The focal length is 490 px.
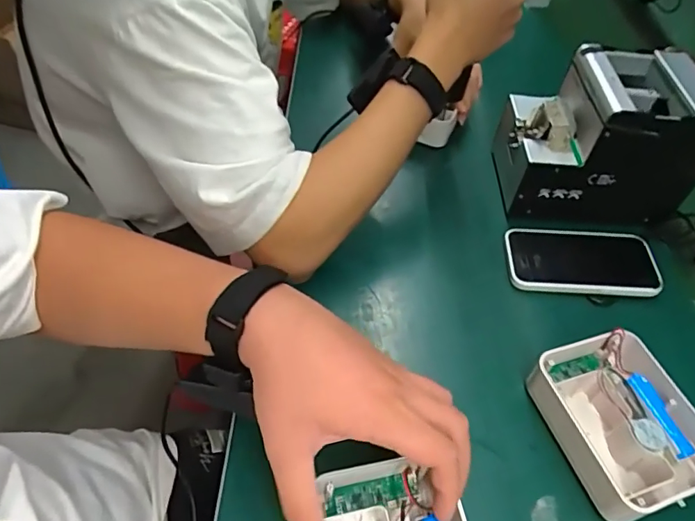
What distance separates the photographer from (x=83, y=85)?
0.494 m

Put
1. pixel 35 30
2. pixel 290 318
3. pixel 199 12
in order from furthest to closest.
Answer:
pixel 35 30, pixel 199 12, pixel 290 318

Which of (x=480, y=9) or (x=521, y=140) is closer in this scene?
(x=480, y=9)

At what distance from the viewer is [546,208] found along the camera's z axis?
0.533 meters

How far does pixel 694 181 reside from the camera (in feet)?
1.628

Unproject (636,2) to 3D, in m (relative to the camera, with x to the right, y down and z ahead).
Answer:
(0.607, -0.542, 1.008)

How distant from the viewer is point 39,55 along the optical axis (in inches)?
19.69

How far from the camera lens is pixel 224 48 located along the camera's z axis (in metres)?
0.394

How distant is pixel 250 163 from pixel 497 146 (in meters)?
0.333

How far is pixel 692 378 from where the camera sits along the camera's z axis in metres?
0.434

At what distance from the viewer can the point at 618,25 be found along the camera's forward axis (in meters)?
1.043

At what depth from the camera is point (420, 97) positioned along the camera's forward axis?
45.2 centimetres

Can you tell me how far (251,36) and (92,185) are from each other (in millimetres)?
305

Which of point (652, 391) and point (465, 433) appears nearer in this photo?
point (465, 433)

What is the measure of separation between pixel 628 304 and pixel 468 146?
0.278 m

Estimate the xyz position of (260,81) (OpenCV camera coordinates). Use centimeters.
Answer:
(-7.1, -14.7, 41.0)

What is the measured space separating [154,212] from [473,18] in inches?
16.02

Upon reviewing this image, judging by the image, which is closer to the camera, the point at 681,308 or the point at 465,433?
the point at 465,433

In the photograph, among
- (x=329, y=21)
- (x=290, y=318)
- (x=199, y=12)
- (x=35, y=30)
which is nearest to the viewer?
(x=290, y=318)

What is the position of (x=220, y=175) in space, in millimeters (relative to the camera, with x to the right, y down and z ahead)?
(-101, -68, 398)

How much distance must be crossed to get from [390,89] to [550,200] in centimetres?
21.5

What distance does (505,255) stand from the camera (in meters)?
0.511

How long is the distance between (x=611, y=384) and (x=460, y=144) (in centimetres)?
38.1
